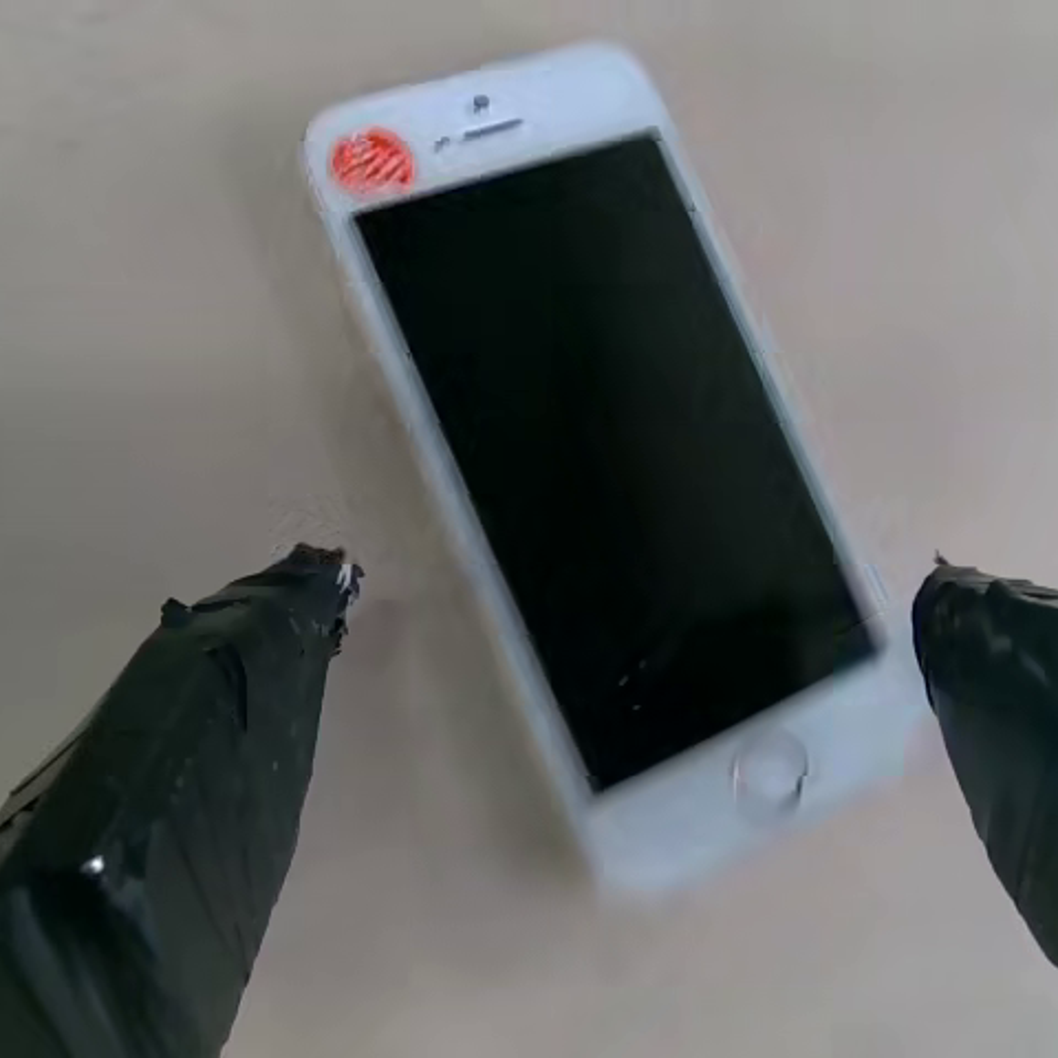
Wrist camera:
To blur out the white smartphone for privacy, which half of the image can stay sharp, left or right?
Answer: left
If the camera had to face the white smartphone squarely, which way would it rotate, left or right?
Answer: right
